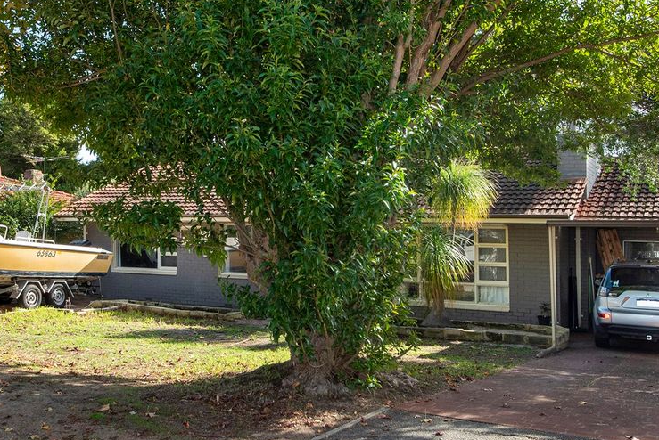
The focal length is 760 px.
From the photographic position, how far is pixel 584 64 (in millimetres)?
12144

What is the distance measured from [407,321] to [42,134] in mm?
35555

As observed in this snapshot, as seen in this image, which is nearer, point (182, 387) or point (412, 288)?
point (182, 387)

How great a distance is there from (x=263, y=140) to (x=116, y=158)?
83.7 inches

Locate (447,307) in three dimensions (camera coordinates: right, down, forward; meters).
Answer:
(2.74, 2.11, 18.49)

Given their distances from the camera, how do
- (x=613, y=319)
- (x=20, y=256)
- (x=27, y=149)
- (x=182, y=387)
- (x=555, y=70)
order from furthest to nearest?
(x=27, y=149)
(x=20, y=256)
(x=613, y=319)
(x=555, y=70)
(x=182, y=387)

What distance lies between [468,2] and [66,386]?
691cm

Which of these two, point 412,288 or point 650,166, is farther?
point 412,288

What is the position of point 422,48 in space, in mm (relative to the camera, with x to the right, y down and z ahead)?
(1050, -2009, 9120)

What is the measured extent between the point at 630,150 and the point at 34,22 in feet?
36.5

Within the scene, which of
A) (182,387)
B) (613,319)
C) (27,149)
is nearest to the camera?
(182,387)

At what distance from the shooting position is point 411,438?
759cm

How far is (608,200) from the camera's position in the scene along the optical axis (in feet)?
59.8

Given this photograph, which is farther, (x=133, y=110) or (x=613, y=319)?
(x=613, y=319)

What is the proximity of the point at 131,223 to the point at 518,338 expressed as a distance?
32.8ft

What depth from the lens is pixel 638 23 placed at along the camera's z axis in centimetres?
1148

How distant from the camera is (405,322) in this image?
9.83 metres

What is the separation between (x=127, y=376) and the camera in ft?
33.6

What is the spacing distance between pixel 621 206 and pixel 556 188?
144 centimetres

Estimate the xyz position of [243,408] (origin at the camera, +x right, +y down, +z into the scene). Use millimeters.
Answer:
(-997, 2140, 8448)

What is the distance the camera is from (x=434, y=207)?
15.0m

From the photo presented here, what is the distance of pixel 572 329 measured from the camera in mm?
19024

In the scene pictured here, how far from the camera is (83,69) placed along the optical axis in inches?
353
